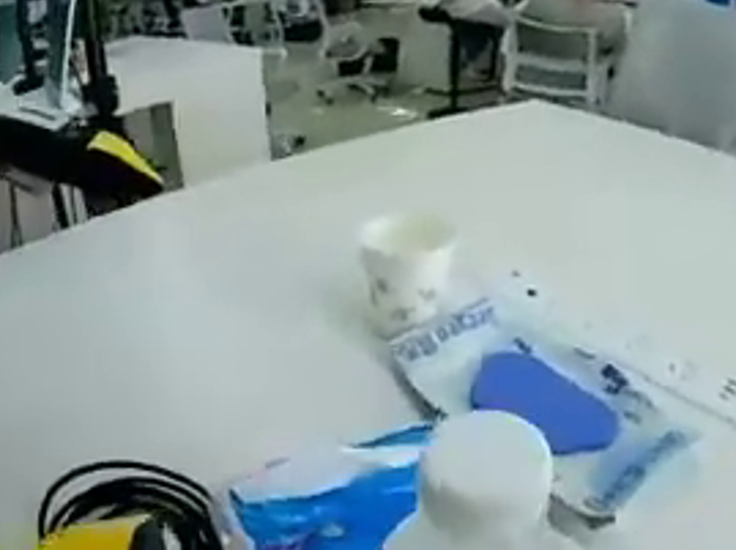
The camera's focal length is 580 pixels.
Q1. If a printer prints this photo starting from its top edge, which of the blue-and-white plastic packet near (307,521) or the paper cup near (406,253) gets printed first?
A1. the paper cup

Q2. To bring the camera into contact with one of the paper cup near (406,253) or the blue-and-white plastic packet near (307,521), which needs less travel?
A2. the blue-and-white plastic packet

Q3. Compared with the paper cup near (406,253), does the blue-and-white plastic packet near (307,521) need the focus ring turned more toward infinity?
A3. no

